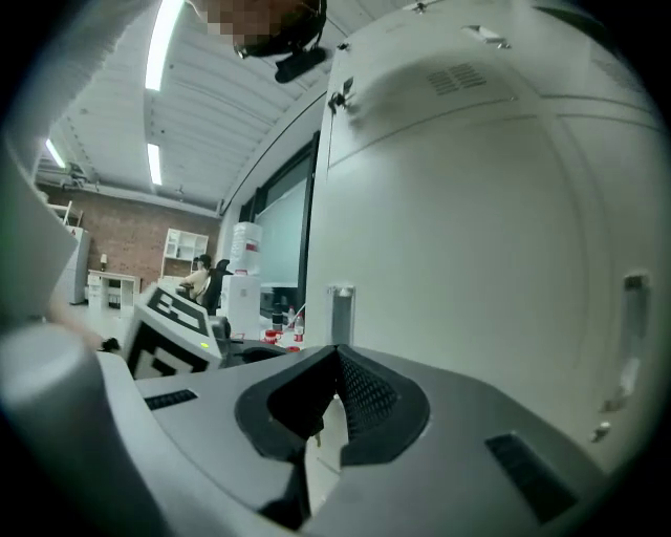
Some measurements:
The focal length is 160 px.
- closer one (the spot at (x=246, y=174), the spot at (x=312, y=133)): the spot at (x=312, y=133)
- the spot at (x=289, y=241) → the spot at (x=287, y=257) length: 0.19 meters
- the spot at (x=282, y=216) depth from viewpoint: 2.01 meters
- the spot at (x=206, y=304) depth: 1.81 meters
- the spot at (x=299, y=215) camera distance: 1.73 meters
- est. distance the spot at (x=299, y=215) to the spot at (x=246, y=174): 1.68 meters
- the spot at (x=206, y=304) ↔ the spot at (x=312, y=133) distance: 2.67 meters
